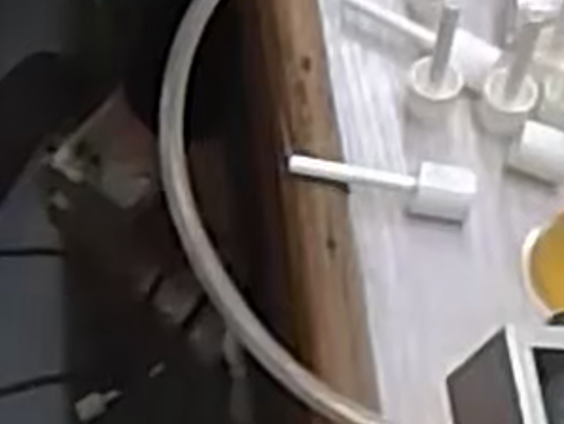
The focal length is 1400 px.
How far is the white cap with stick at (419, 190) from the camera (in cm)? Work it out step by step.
Edges: (286, 163), (474, 199)
Physical span ≈ 6.8 cm
Span in pixels = √((474 - 286)² + (199 - 163)²) = 191 px
Depth = focal length × physical span / span in pixels = 1400 × 6.8 / 191 = 49.8 cm
